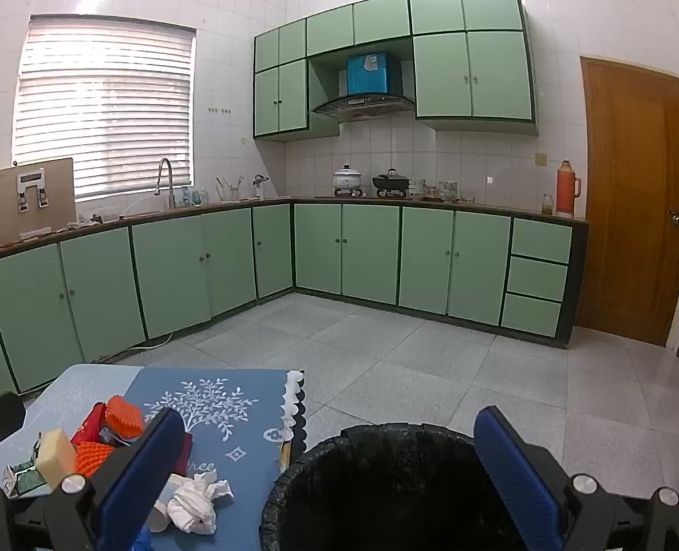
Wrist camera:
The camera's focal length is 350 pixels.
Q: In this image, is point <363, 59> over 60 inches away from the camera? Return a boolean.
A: True
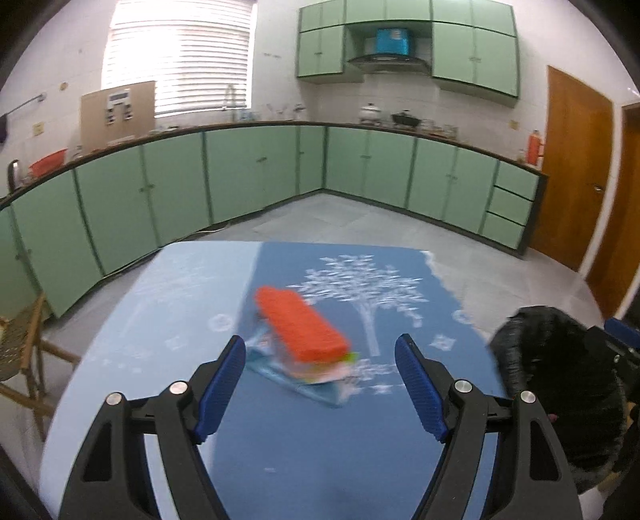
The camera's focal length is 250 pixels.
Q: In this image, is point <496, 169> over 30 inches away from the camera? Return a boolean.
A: True
